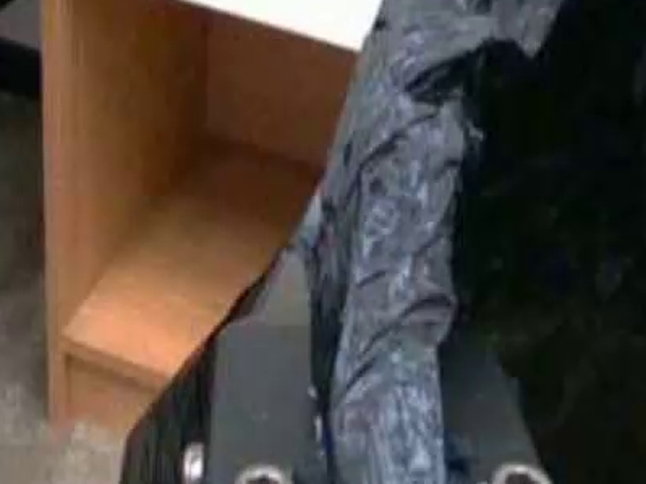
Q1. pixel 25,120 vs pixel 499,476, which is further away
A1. Pixel 25,120

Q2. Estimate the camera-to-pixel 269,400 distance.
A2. 10.5 centimetres

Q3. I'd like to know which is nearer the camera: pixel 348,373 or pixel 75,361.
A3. Pixel 348,373

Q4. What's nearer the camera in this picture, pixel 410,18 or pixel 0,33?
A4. Pixel 410,18

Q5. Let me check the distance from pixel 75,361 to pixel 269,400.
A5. 52.6 centimetres

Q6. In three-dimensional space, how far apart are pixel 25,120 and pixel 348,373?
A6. 90.0 centimetres

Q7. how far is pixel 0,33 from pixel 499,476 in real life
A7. 99.8 centimetres

